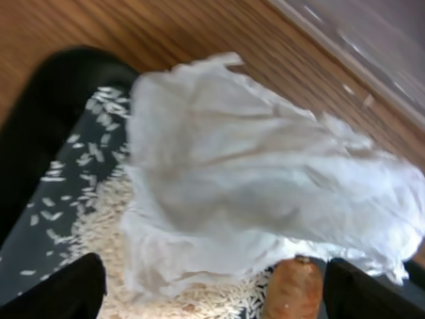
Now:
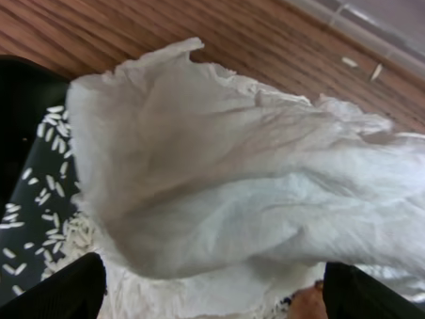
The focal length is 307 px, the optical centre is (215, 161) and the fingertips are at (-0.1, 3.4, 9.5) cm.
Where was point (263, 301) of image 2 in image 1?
[253, 266]
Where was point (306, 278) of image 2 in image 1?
[289, 251]
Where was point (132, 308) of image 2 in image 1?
[148, 258]
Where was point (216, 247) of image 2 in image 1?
[230, 216]
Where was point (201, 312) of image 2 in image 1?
[204, 269]
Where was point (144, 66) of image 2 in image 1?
[197, 71]
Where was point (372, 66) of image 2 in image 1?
[365, 95]
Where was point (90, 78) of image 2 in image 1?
[156, 75]
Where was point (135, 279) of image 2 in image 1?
[154, 237]
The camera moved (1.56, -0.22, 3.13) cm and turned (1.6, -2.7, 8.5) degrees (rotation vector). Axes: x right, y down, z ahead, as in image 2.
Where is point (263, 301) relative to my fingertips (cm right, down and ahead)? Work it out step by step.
Same point in image 1: (253, 266)
Lens distortion: small
Corrected for the turn = (253, 266) rotated by (-1.6, 2.7, -8.5) degrees = (284, 269)
Shift in y = 269 - 301 = -32 px
Pixels from centre = 269 - 161 = 108 px
Depth = (focal length * move down - pixels from centre * move ahead) / shift = (307 * (-0.22) - 108 * 3.13) / (-32) = (-67.54 - 338.04) / (-32) = -405.58 / (-32) = 12.7 cm
Right of the camera = (x - centre x) * depth / focal length = (263 - 215) * 12.7 / 307 = 2.0 cm
Down from the camera = (y - centre y) * depth / focal length = (301 - 161) * 12.7 / 307 = 5.8 cm
Offset = (right, down, depth) - fingertips = (2.0, 5.8, 12.7) - (-0.1, 3.4, 9.5) = (2.1, 2.4, 3.2) cm
Between the fingers? no
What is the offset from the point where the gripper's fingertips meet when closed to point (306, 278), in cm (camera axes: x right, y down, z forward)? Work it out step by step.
Same point in image 1: (289, 251)
Lens distortion: small
Corrected for the turn = (289, 251) rotated by (-1.6, 2.7, -8.5) degrees = (319, 248)
Shift in y = 248 - 278 = -30 px
Pixels from centre = 248 - 161 = 87 px
Depth = (focal length * move down - pixels from centre * move ahead) / shift = (307 * (-0.22) - 87 * 3.13) / (-30) = (-67.54 - 272.31) / (-30) = -339.85 / (-30) = 11.3 cm
Right of the camera = (x - centre x) * depth / focal length = (306 - 215) * 11.3 / 307 = 3.3 cm
Down from the camera = (y - centre y) * depth / focal length = (278 - 161) * 11.3 / 307 = 4.3 cm
Offset = (right, down, depth) - fingertips = (3.3, 4.3, 11.3) - (-0.1, 3.4, 9.5) = (3.4, 0.9, 1.8) cm
Between the fingers? maybe
